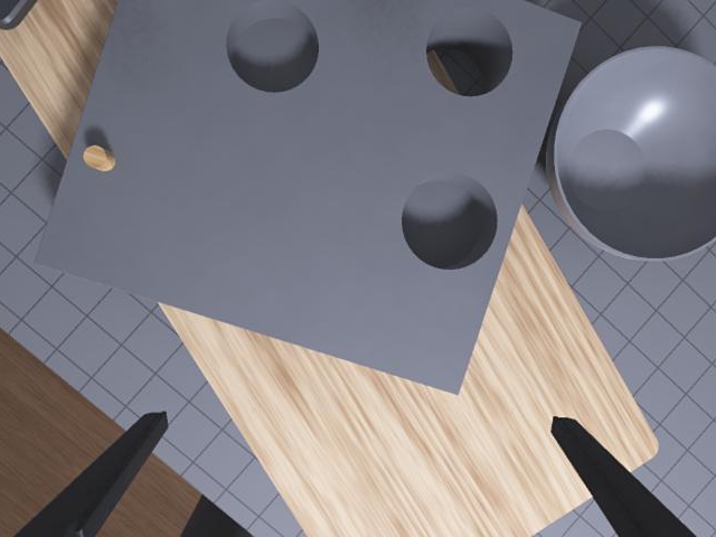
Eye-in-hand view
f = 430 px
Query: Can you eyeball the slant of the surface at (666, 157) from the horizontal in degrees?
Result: 38°
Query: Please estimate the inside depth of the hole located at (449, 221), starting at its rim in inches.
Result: 1 inch
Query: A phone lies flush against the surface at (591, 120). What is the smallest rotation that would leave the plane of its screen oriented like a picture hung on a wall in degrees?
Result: 54°
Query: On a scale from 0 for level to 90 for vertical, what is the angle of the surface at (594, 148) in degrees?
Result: 0°
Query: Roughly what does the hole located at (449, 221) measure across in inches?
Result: 2 inches
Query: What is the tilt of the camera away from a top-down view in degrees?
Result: 4°
